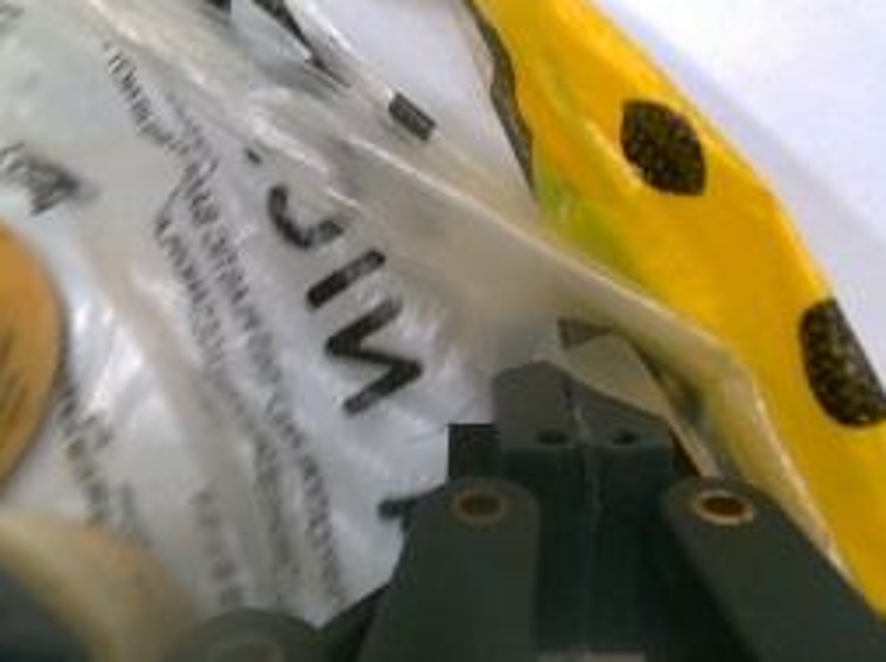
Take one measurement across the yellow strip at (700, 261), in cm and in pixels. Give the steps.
Real span ≈ 1.8 cm
Opposite edges: (659, 297), (776, 197)
Apparent span = √((776 − 659)² + (297 − 197)²) = 154 px
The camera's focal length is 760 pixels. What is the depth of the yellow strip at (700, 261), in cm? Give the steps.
Depth = focal length × real span ÷ apparent span = 760 × 1.8 ÷ 154 = 8.9 cm
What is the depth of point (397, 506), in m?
0.10
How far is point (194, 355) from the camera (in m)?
0.11
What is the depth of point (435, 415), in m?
0.10
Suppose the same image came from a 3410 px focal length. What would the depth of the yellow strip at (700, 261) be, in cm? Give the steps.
Depth = focal length × real span ÷ apparent span = 3410 × 1.8 ÷ 154 = 39.9 cm
